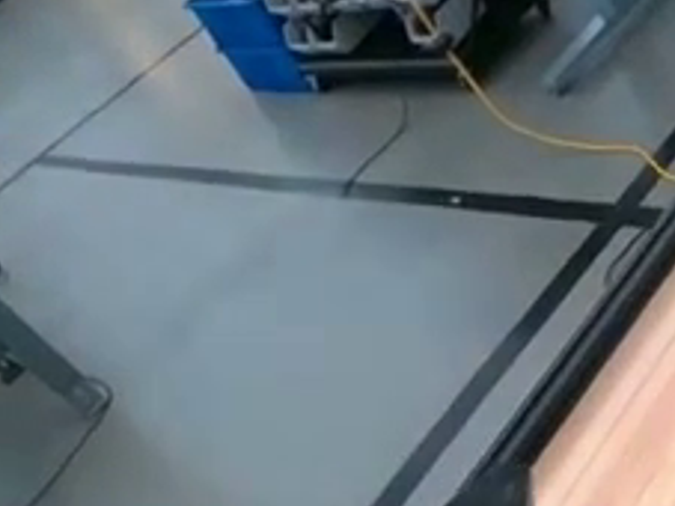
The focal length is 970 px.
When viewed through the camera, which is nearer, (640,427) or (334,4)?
(640,427)

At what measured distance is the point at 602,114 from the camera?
8.661ft

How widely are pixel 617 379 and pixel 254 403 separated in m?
1.920

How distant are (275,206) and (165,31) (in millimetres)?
2413

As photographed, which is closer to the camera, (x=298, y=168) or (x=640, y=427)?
(x=640, y=427)

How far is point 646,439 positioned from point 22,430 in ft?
8.555

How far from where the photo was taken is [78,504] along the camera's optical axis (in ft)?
8.106

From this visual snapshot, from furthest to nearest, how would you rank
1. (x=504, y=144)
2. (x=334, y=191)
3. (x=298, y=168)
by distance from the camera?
(x=298, y=168), (x=334, y=191), (x=504, y=144)

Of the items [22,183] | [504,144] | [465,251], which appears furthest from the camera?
[22,183]

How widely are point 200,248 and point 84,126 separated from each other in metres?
1.837

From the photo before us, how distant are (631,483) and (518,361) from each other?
60.33 inches

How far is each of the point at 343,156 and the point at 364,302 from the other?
88.9cm

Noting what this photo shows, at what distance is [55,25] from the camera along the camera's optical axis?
6149 mm

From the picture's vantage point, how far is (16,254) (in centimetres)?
403.3

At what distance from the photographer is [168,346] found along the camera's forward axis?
2.882m

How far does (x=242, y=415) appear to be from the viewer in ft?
7.893

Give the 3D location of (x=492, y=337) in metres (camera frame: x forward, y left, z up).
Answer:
(2.127, -0.345, -0.187)

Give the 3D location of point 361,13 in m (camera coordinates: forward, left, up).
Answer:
(3.424, -0.102, 0.806)

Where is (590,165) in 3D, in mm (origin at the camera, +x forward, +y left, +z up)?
(2478, -660, 233)

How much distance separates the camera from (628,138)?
2.474 meters

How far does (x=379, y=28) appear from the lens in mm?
3536

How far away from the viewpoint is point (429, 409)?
6.721 feet

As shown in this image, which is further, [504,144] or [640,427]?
[504,144]
